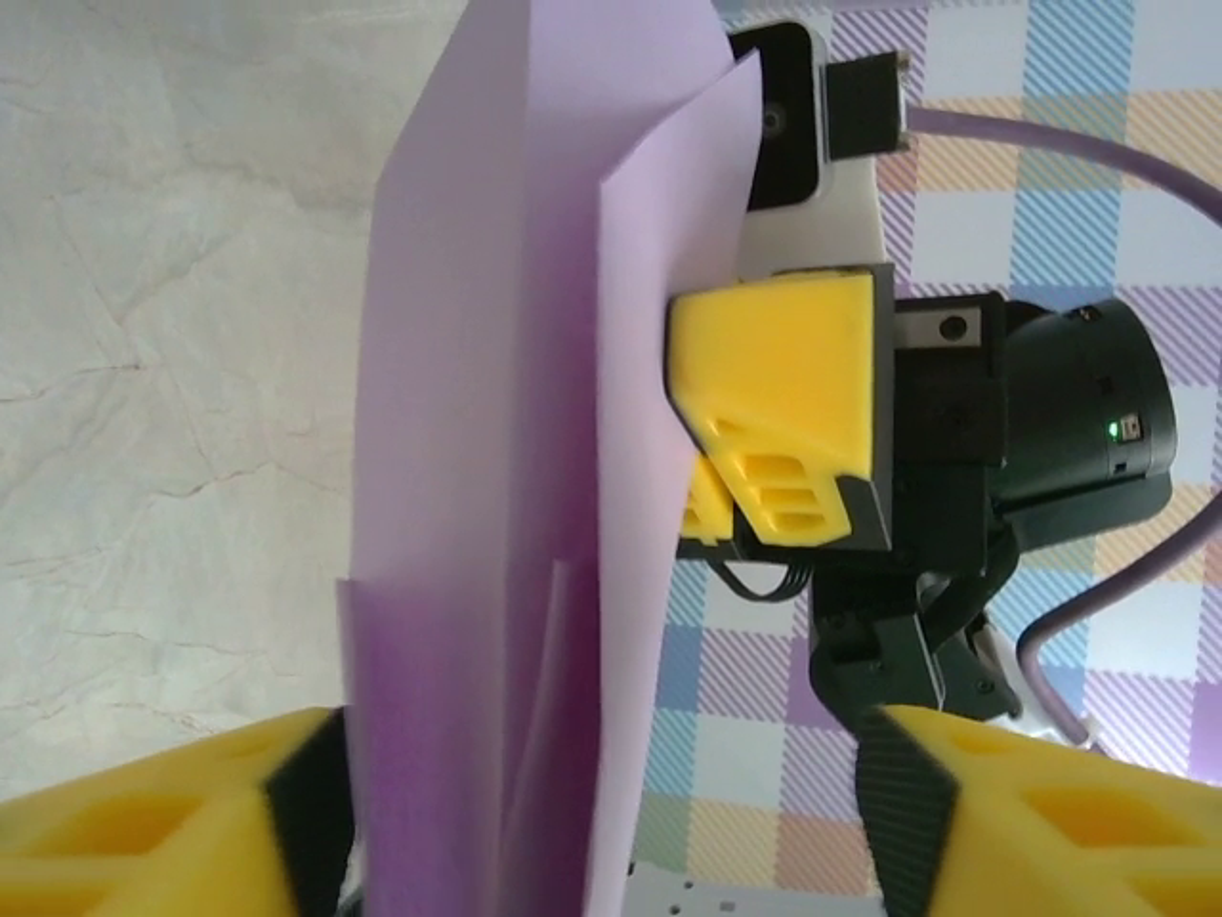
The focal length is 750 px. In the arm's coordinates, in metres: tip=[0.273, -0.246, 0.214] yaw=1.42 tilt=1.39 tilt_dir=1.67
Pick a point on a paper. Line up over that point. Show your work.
Paper: at (694, 220)
Spot straight below the gripper: left of the image
Offset right in the image ≈ 0.038 m
Offset up in the image ≈ 0.067 m
Image right, in the arm's axes = (cos(yaw), sin(yaw)) = (cos(1.42), sin(1.42)) = (0.150, 0.989)
Image up, in the arm's axes = (-sin(yaw), cos(yaw)) = (-0.989, 0.150)
Move = offset right × image right + offset up × image up = 0.038 × (0.150, 0.989) + 0.067 × (-0.989, 0.150) = (-0.061, 0.048) m
New position = tip + move = (0.273, -0.246) + (-0.061, 0.048) = (0.212, -0.198) m
Distance to move = √((-0.061)² + 0.048²) = 0.078 m
Lined up already (within 0.02 m)? 0.078 ≥ 0.02, so no
